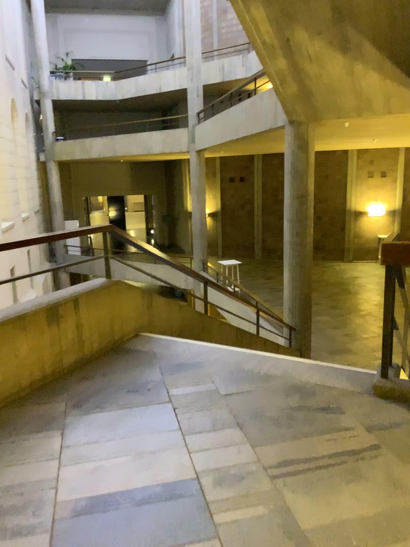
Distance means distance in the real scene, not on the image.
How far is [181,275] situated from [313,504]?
10.2 ft

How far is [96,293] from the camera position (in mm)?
3441

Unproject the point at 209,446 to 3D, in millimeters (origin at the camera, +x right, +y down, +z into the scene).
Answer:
(25, 881, 2236)

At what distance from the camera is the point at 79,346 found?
326 centimetres

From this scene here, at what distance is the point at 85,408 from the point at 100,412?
0.11 m

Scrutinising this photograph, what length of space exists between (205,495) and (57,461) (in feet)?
2.42

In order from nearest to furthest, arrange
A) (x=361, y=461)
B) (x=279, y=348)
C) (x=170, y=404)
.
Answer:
(x=361, y=461) → (x=170, y=404) → (x=279, y=348)

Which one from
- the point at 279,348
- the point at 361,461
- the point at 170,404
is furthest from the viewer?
the point at 279,348

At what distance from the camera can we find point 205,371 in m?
3.11

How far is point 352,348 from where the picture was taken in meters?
3.33

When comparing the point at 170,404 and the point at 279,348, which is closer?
the point at 170,404

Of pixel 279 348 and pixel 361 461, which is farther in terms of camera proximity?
pixel 279 348

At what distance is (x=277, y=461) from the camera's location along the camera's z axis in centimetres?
209

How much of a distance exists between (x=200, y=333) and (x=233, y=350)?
60 cm

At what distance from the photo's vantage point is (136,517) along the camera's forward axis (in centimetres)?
178

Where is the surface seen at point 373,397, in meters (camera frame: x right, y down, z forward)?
(1.00, 0.77, 2.68)

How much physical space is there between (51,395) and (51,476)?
32.0 inches

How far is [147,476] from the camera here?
2.02 m

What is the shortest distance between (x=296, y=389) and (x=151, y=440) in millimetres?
990

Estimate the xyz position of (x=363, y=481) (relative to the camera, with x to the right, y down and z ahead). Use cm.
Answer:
(68, 92, 196)

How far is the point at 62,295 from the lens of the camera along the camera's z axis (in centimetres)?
315

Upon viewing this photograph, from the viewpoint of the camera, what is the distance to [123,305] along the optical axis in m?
3.69
